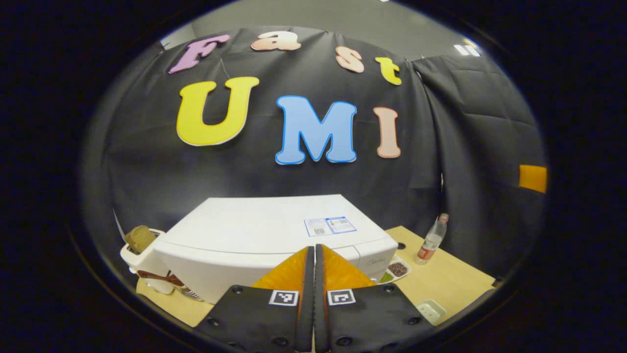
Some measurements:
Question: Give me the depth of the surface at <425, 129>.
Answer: Somewhere near 73.5 centimetres.

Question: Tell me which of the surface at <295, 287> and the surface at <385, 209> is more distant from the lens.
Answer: It's the surface at <385, 209>.

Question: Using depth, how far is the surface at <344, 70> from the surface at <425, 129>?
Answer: Best guess: 61.8 centimetres.

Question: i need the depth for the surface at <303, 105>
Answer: It's roughly 56.7 centimetres from the lens.

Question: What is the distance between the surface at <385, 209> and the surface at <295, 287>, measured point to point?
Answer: They're about 80.4 centimetres apart.

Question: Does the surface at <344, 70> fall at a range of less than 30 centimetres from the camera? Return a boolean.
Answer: false

